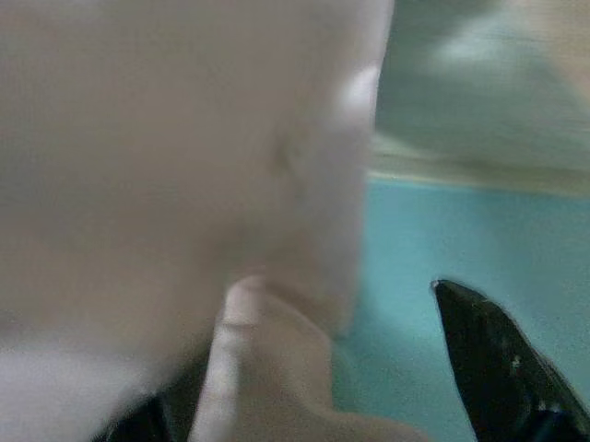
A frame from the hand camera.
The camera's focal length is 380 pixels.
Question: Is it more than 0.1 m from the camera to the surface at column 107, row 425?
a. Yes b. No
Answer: b.

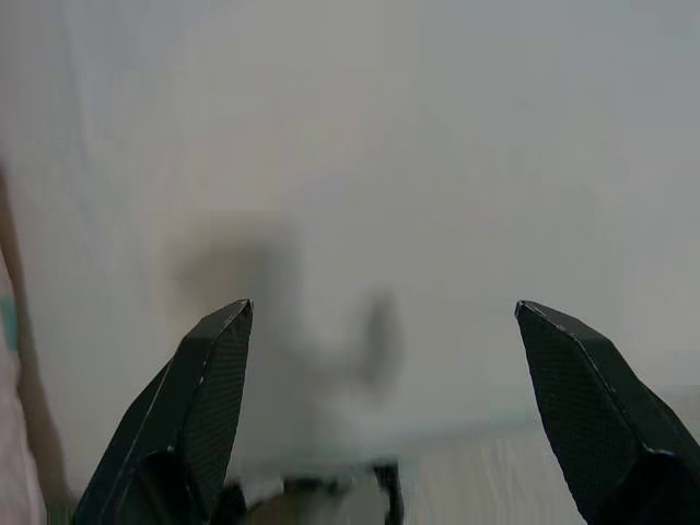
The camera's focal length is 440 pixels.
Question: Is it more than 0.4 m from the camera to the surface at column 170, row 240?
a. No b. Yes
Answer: a.

